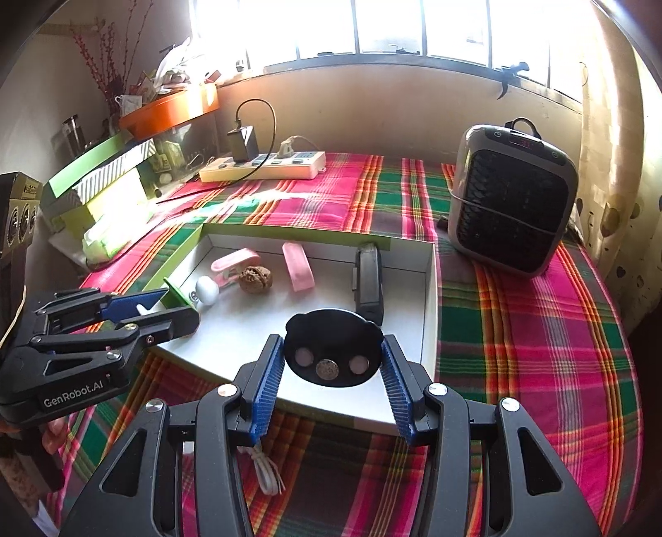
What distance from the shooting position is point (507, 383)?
141 millimetres

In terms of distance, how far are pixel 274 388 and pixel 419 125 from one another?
1.785ft

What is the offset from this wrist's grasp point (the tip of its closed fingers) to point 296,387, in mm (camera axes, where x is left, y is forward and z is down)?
(23, 31, 38)

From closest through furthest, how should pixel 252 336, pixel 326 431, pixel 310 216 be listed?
pixel 326 431
pixel 252 336
pixel 310 216

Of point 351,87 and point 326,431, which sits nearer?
point 326,431

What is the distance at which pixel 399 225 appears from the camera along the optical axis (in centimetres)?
27.8

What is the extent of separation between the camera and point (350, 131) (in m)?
0.501

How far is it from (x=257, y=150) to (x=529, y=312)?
0.505m

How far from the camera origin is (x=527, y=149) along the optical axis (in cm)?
13.5

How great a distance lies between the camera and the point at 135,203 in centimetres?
34.1

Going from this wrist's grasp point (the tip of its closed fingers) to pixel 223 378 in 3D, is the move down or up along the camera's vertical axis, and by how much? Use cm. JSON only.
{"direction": "down", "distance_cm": 2.4}

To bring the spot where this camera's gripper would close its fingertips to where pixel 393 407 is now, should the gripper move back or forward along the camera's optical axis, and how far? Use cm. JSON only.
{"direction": "back", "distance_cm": 4.2}

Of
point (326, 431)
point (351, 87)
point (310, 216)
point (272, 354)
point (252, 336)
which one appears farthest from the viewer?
point (351, 87)

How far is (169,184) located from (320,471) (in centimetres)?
64.3

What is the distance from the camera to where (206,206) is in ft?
1.204

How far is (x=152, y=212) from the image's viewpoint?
0.376 metres

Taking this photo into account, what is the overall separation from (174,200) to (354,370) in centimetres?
47.8

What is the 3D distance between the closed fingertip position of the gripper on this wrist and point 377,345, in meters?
0.028

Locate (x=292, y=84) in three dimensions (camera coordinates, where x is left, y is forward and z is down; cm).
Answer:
(8.3, 45.7, -44.0)

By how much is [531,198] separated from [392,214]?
17.0cm

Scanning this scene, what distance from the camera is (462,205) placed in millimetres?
200

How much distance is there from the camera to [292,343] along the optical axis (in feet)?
0.381

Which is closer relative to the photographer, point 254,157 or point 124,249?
point 124,249

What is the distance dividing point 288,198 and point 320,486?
1.093ft

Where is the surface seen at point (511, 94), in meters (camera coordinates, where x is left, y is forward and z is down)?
(-0.363, 0.306, -0.364)

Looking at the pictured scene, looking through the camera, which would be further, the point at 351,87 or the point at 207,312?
the point at 351,87

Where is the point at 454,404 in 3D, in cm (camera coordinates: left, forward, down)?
(-4.0, 6.7, 4.1)
